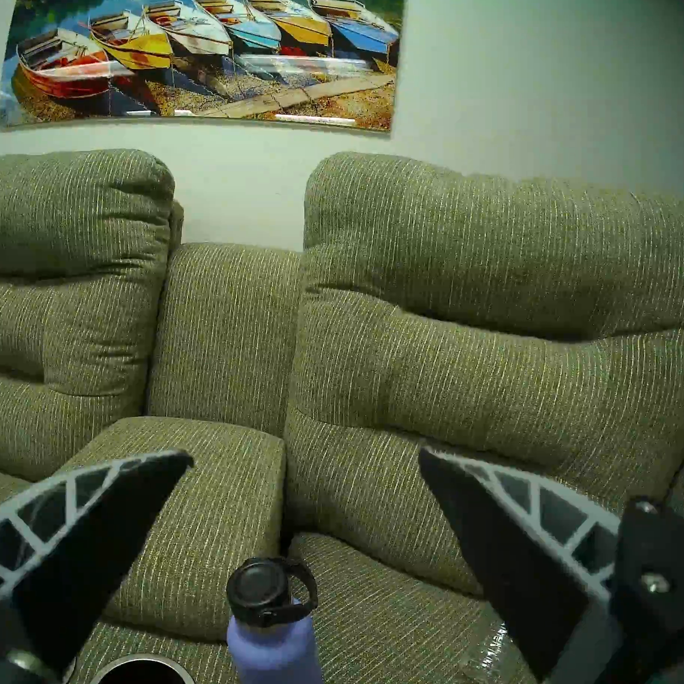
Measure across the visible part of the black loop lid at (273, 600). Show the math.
True span ≈ 4.9 cm
Edge pixels: (266, 558), (277, 624)
Span in pixels = √((277 − 266)² + (624 − 558)²) = 67 px
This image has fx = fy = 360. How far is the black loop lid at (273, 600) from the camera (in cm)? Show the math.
Depth = focal length × true span ÷ span in pixels = 360 × 4.9 ÷ 67 = 26.3 cm
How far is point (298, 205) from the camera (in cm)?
95.6
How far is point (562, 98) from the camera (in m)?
0.80
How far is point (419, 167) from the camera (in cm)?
58.3
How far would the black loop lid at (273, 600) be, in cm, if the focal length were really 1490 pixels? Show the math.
Depth = focal length × true span ÷ span in pixels = 1490 × 4.9 ÷ 67 = 109.0 cm
